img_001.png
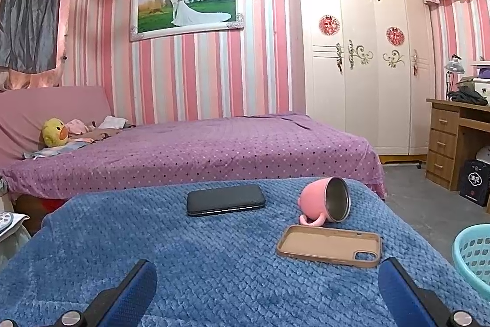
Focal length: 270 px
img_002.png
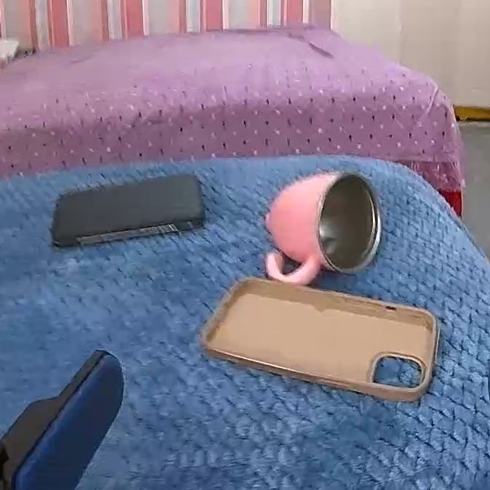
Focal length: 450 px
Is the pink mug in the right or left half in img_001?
right
